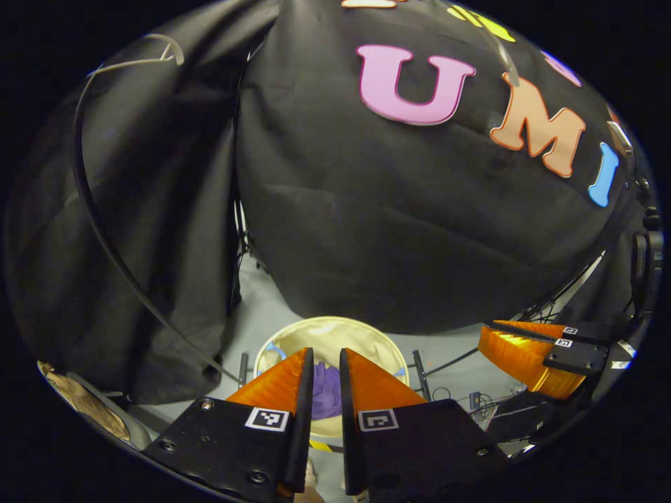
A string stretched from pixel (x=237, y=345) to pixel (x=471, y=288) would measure 1.01 m.
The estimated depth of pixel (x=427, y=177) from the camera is 0.52 m.
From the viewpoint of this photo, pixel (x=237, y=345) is 0.85 m away.
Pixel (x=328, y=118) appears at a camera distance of 0.49 m.
